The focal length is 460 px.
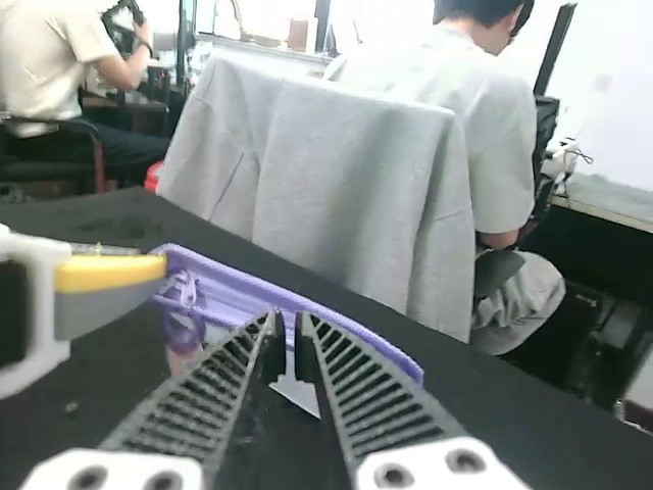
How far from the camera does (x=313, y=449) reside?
316mm

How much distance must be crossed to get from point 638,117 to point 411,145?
4.271ft

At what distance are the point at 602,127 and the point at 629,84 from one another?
0.487ft

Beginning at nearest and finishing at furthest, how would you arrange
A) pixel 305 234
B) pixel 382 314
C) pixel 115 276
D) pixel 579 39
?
1. pixel 115 276
2. pixel 382 314
3. pixel 305 234
4. pixel 579 39

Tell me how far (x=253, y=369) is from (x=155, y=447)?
0.095 ft

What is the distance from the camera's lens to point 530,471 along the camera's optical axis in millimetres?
327

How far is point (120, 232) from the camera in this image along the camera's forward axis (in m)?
0.560

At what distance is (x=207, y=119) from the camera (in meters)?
0.719

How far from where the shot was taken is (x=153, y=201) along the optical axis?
66.3 centimetres

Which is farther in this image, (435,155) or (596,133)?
(596,133)

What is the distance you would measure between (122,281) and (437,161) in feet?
1.621

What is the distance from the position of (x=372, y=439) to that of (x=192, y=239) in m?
0.511

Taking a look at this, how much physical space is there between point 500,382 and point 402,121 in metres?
0.340

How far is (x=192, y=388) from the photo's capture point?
0.320 feet

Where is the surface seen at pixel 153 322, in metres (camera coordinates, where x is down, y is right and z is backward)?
(0.071, -0.148, -0.413)

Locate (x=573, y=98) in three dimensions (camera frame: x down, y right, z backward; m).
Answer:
(-0.496, 0.876, -1.599)

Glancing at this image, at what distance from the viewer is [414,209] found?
0.608m

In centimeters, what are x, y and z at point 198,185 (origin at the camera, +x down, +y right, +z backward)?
(-8.9, -19.0, -72.1)

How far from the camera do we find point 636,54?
1.465m

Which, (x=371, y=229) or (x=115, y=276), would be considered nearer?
(x=115, y=276)

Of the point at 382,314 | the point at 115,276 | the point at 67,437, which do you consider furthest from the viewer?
the point at 382,314

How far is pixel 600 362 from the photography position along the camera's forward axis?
4.998 feet

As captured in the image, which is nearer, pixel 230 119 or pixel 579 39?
pixel 230 119
